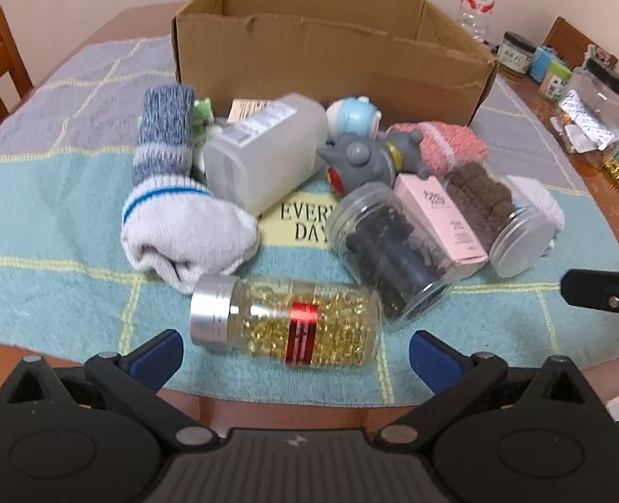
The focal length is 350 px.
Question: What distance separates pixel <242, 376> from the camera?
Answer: 17.5 centimetres

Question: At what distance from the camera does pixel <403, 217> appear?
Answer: 19.5 centimetres

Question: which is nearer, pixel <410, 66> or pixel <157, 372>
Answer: pixel <157, 372>

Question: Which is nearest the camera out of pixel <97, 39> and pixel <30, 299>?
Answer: pixel <30, 299>

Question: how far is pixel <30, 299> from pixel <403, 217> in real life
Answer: 24.6 centimetres

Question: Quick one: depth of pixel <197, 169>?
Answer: 23.9 centimetres

